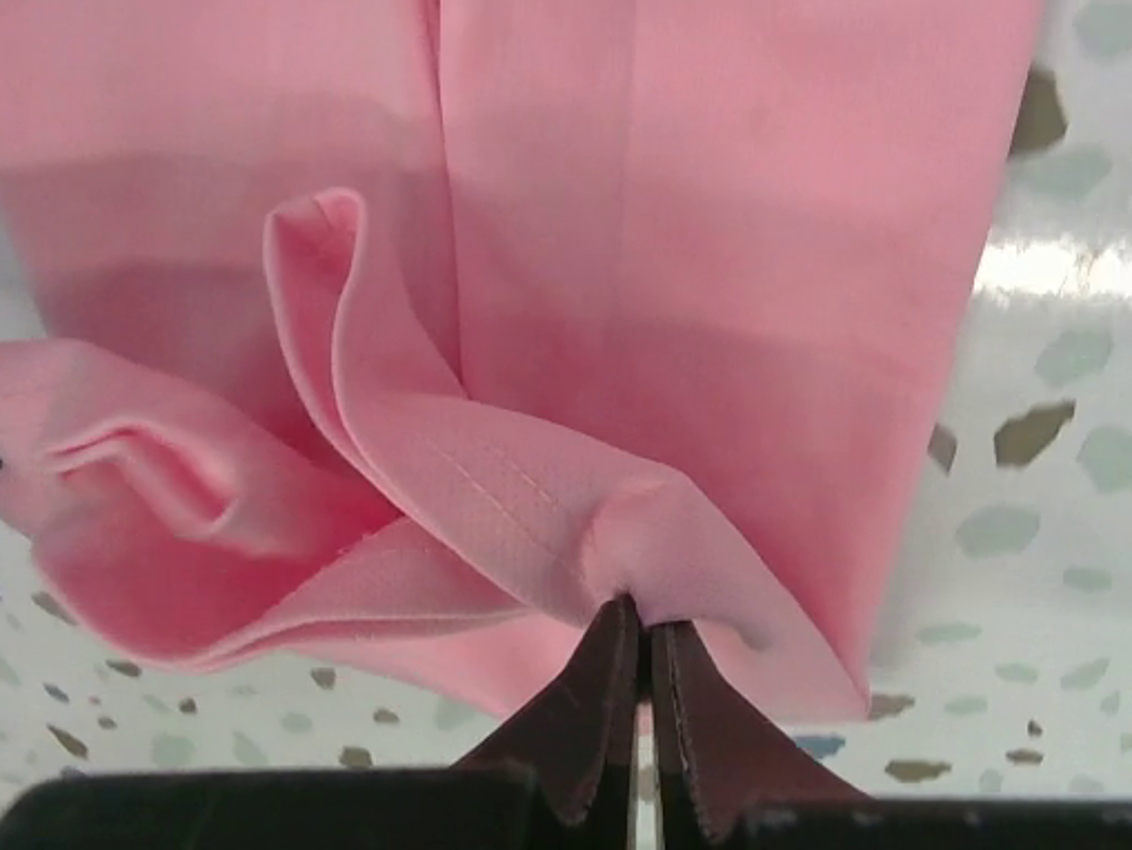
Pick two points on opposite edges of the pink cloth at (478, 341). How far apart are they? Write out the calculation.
Physical span ~ 18.2 cm
Opposite edges: (32, 341), (952, 341)
Apparent span = 952 - 32 = 920 px
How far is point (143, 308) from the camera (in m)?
0.21
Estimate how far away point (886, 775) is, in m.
0.27
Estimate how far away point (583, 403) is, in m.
0.20
